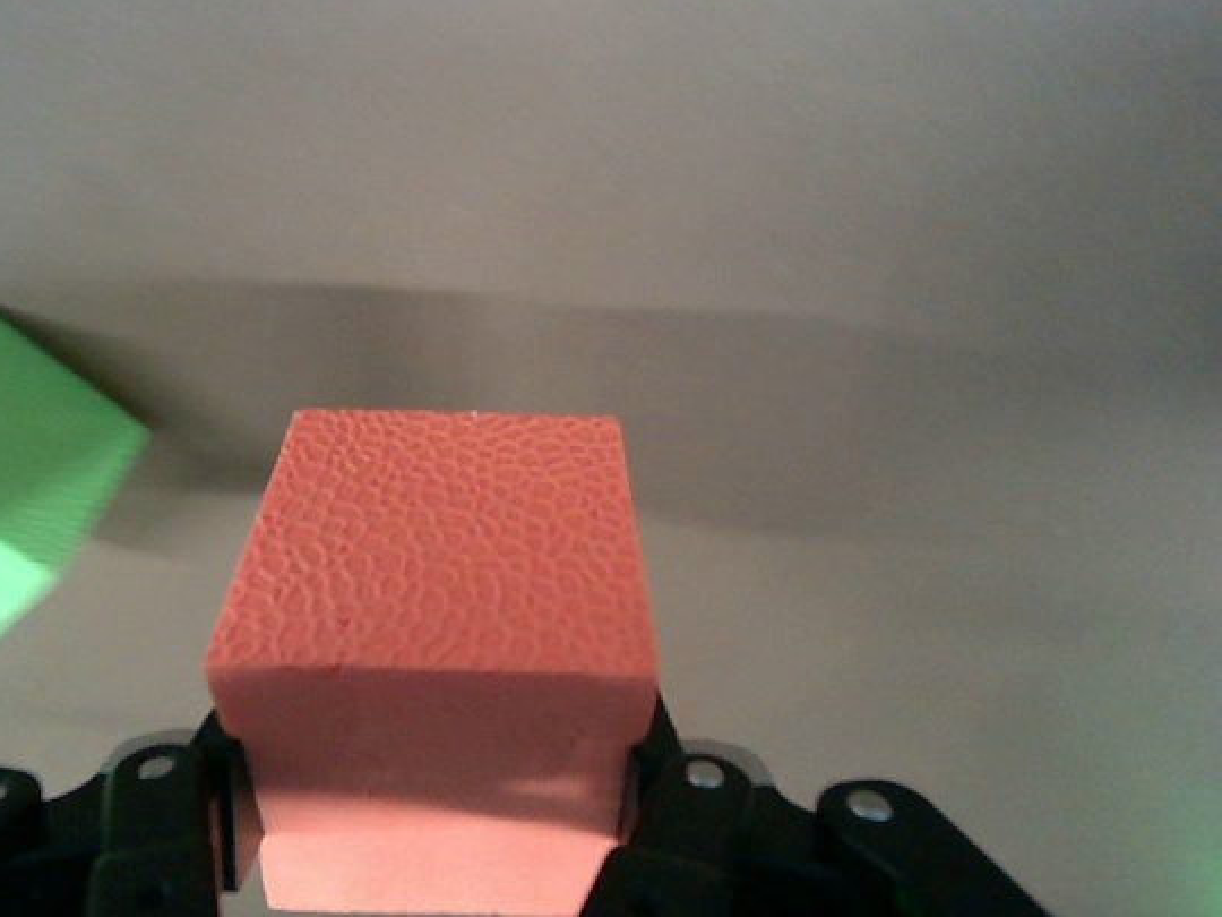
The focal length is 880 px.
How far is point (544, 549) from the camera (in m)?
0.128
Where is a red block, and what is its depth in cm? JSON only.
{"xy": [435, 669], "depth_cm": 11.0}
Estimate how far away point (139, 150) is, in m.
0.210
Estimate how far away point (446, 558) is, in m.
0.126
